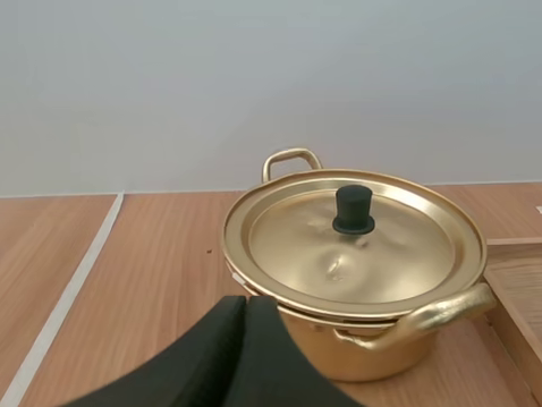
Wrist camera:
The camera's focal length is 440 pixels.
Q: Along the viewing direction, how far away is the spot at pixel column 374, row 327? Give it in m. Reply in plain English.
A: I'd say 0.221 meters.
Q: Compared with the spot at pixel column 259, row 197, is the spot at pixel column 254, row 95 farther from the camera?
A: Yep
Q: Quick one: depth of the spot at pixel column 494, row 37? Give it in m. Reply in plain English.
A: Somewhere near 0.426 meters.
